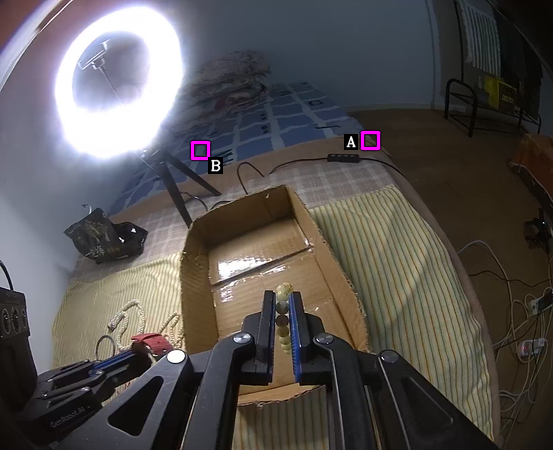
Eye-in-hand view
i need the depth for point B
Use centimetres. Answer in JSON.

{"answer_cm": 70.6}

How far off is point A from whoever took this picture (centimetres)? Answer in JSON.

{"answer_cm": 45.7}

